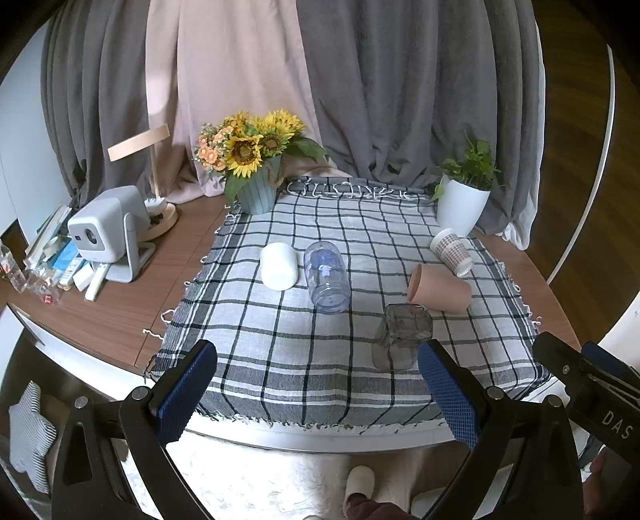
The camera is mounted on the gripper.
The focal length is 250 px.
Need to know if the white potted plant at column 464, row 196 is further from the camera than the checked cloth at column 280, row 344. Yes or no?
Yes
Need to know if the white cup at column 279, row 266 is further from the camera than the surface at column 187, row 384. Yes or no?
Yes
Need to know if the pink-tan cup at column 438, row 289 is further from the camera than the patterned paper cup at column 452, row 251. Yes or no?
No
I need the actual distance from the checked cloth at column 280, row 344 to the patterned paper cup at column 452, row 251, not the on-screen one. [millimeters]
Around 386 mm
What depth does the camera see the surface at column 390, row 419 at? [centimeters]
Around 31.0 cm
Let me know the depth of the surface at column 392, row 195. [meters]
Around 0.709 m
